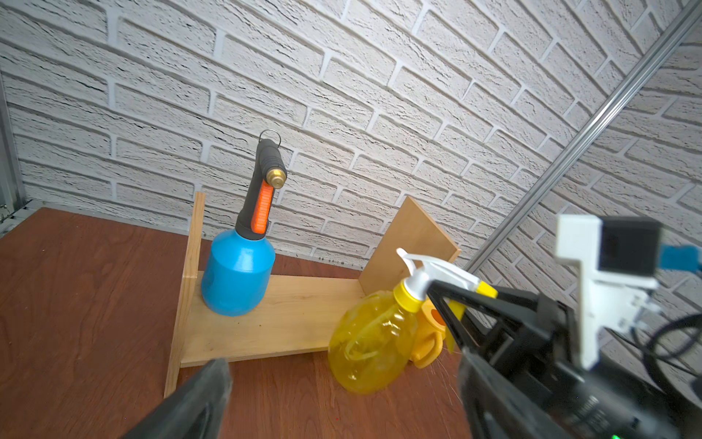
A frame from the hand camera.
**I want the one farther from the camera, the spot at pixel (141, 141) or the spot at pixel (498, 221).
[a] the spot at pixel (498, 221) [b] the spot at pixel (141, 141)**
[a] the spot at pixel (498, 221)

**I want the one farther from the camera, the spot at pixel (356, 86) or the spot at pixel (285, 30).
[a] the spot at pixel (356, 86) [b] the spot at pixel (285, 30)**
[a] the spot at pixel (356, 86)

**I want the one farther from the camera, the spot at pixel (186, 311) or the spot at pixel (63, 51).
[a] the spot at pixel (63, 51) [b] the spot at pixel (186, 311)**
[a] the spot at pixel (63, 51)

**What's the distance to the spot at pixel (280, 115) from the camera position?
[a] 19.8 inches [b] 70.5 inches [c] 37.3 inches**
[a] 19.8 inches

